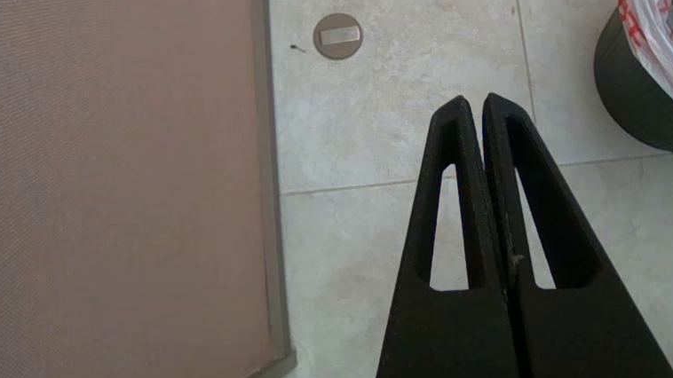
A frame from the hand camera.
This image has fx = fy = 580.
Operator: pos of the small round metal floor plug relative to cam, x right, y down, z forward, in meters
Robot: (-0.103, -0.124, 0.702)
